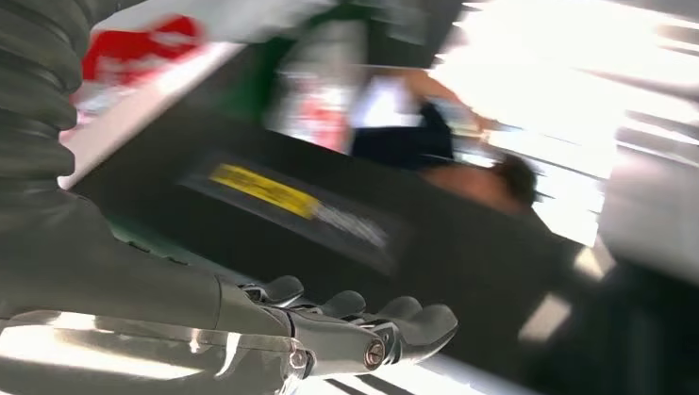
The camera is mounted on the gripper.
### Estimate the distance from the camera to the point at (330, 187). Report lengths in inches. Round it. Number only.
16

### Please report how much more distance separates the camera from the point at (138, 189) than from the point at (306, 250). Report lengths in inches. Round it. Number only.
2

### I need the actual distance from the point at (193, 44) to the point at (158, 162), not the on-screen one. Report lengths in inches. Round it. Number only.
8

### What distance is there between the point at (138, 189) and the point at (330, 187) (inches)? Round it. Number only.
7

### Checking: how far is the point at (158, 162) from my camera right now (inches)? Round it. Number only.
17

